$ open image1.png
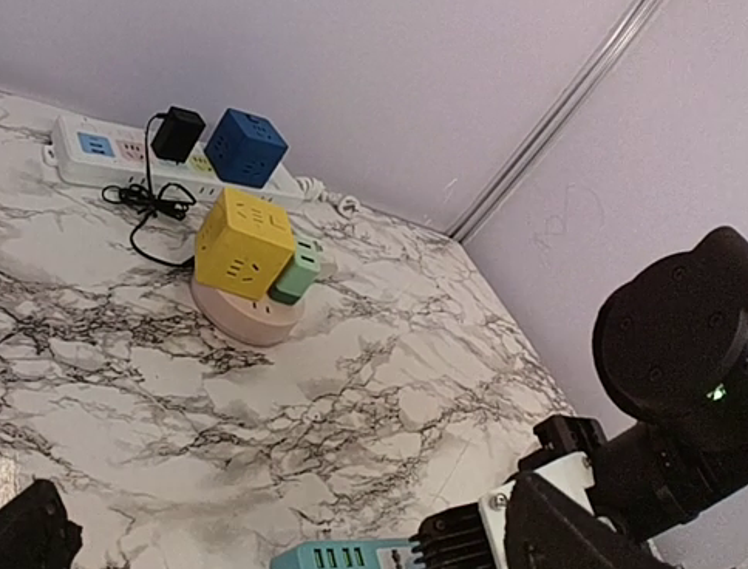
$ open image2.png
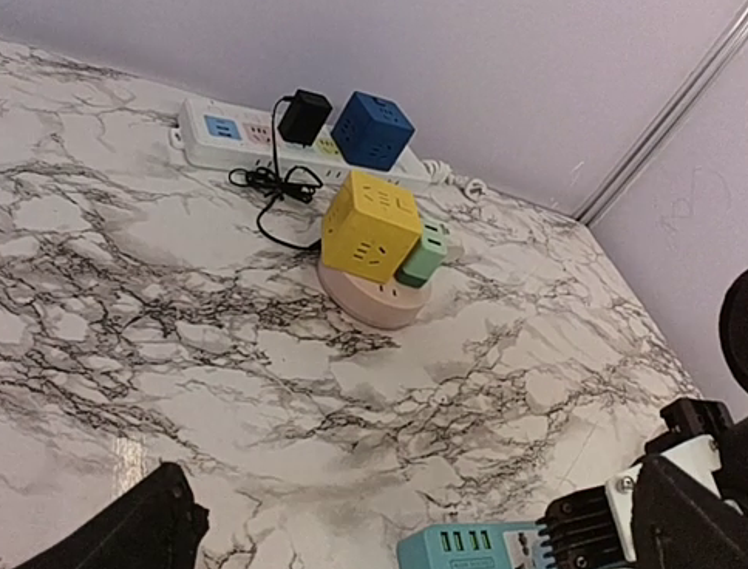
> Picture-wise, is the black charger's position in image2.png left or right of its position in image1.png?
right
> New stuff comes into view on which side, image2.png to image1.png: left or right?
right
